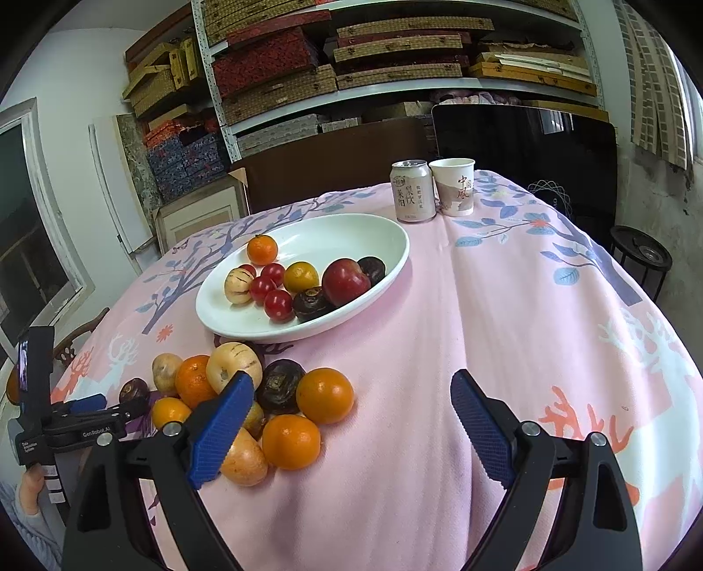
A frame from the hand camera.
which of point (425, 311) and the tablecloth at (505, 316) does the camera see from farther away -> Point (425, 311).
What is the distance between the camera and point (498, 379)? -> 16.1cm.
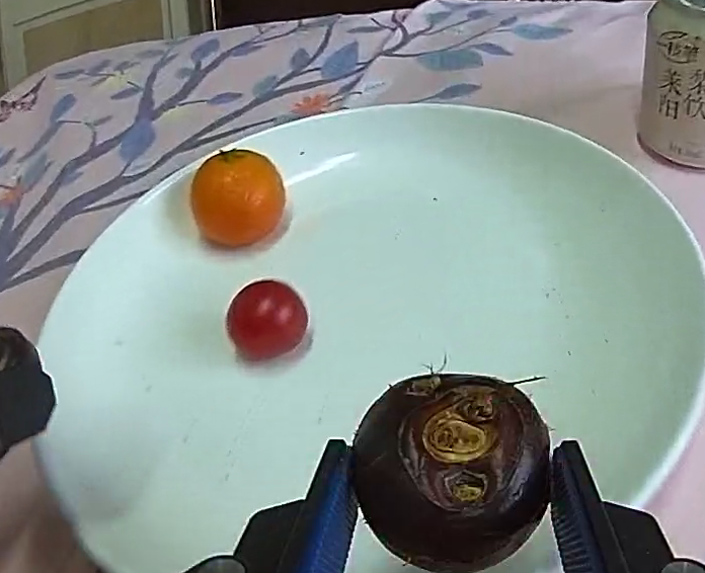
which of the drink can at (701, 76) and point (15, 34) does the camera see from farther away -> Point (15, 34).
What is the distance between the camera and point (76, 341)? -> 24.1cm.
